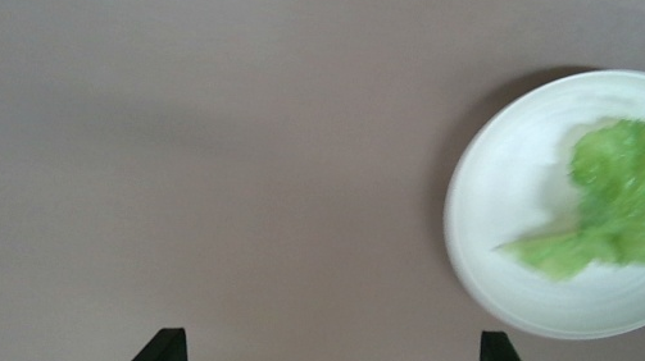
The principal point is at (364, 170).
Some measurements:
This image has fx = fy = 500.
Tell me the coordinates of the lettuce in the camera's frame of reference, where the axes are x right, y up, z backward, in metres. 0.213, 0.000, -0.389
